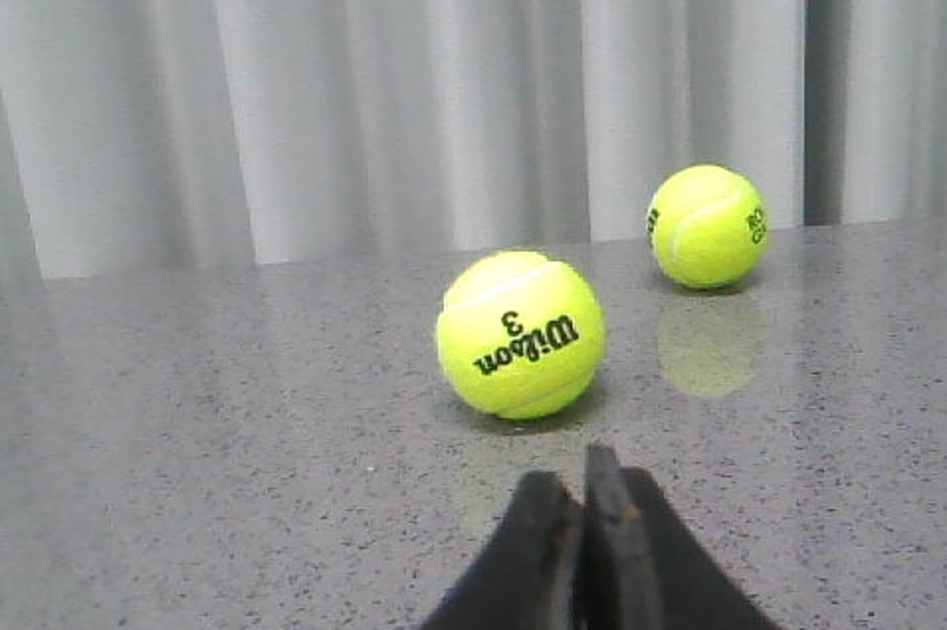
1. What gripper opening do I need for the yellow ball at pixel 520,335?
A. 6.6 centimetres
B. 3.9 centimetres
A
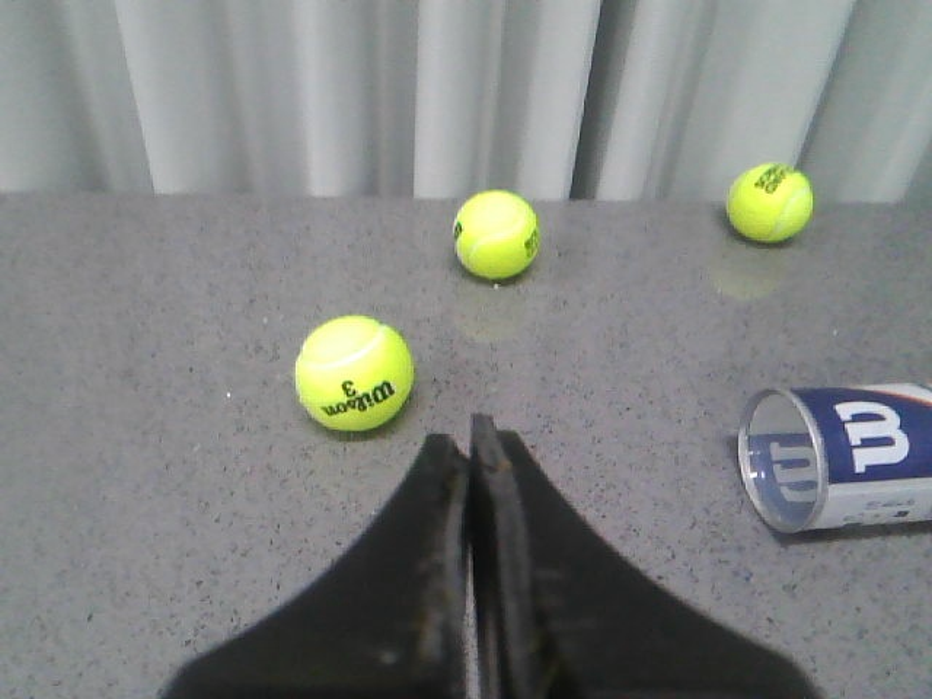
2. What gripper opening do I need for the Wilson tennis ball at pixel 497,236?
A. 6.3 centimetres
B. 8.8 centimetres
A
